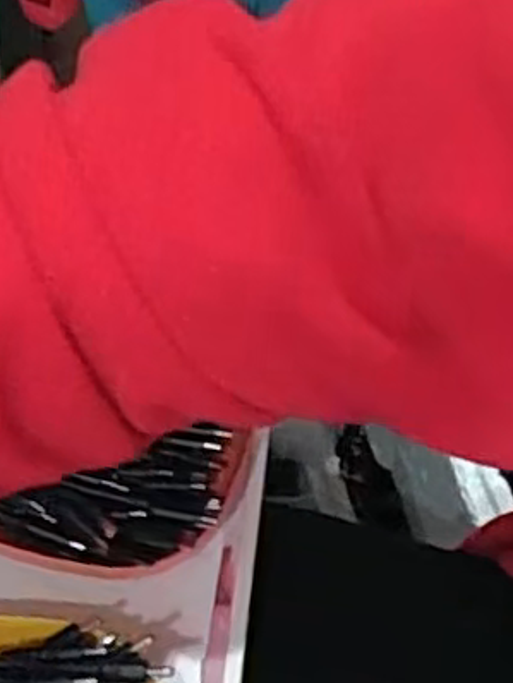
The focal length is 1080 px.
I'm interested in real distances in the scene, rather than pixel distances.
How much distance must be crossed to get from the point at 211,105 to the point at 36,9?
27.4 centimetres

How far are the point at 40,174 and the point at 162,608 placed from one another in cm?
20.3

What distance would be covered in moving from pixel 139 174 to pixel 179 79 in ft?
0.096

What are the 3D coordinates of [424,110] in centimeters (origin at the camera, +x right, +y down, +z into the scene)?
(3.9, -5.4, 27.0)

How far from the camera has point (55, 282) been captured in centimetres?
28.6

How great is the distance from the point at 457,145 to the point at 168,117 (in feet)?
0.258

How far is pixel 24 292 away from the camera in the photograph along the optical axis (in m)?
0.281

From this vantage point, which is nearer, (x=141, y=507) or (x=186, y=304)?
(x=186, y=304)

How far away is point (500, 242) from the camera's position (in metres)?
0.275

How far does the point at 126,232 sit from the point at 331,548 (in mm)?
304

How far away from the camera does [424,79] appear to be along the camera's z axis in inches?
10.65

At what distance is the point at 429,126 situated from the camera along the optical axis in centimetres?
26.9

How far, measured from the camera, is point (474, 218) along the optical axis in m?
0.273

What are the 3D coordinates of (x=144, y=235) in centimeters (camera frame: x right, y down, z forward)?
(-3.0, -2.8, 28.9)

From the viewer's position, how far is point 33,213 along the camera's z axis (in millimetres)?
286

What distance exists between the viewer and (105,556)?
405mm

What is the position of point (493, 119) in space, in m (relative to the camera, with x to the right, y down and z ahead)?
(0.053, -0.050, 0.261)

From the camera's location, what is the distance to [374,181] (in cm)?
27.9

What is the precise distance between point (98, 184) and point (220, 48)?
5.0 cm
